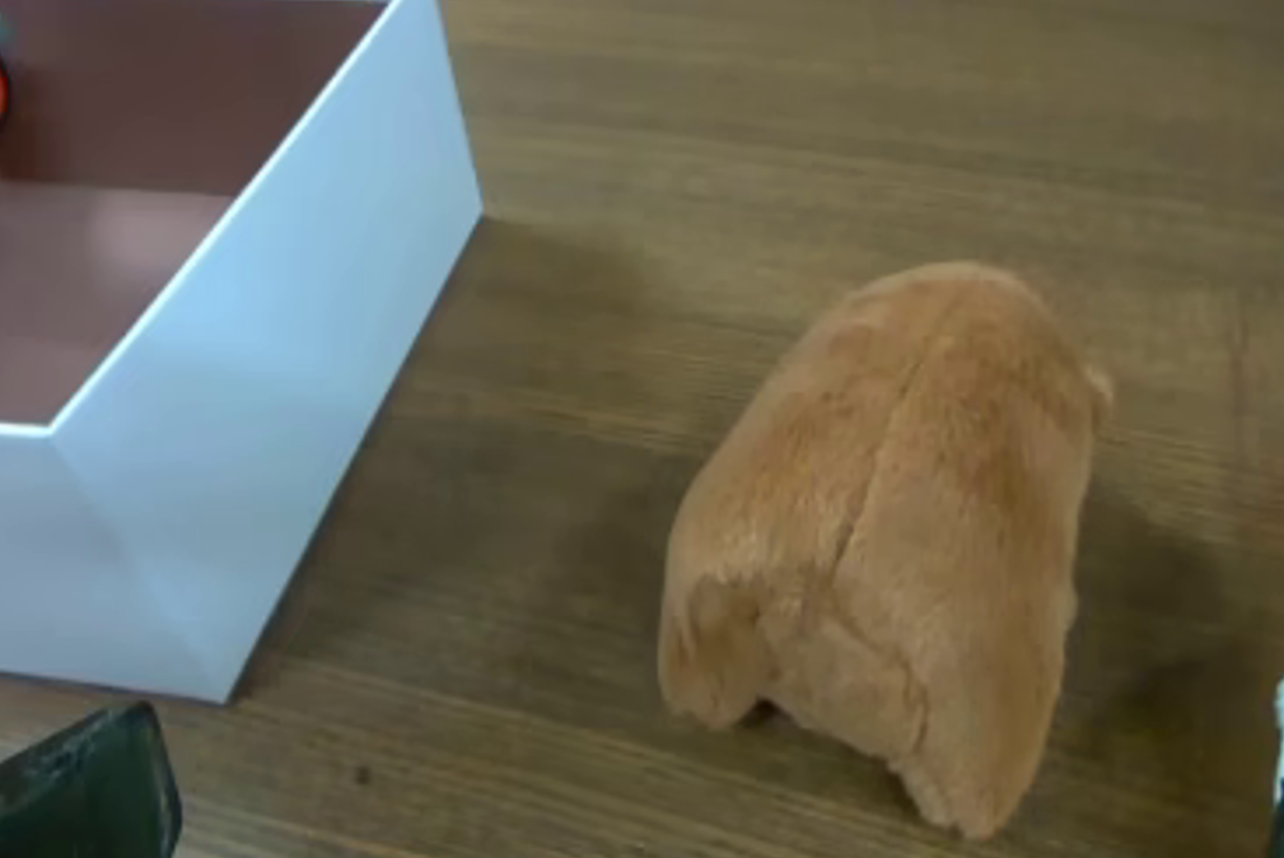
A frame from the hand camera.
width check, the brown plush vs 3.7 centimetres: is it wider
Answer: Yes
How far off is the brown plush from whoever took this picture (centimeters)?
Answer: I'd estimate 19.6 centimetres.
